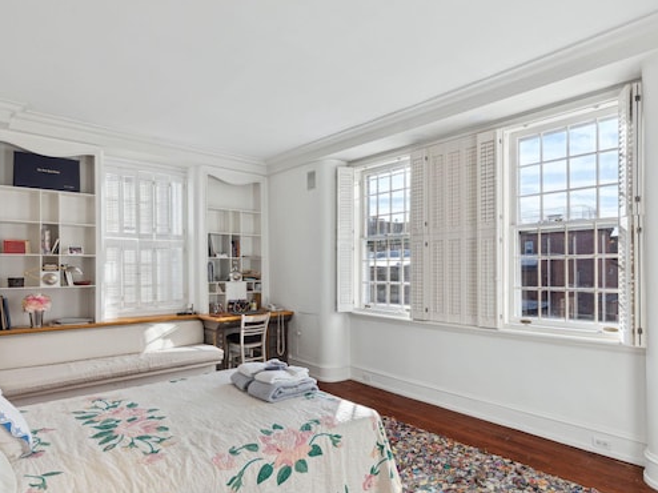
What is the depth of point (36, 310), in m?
4.334
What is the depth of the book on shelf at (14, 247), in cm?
436.7
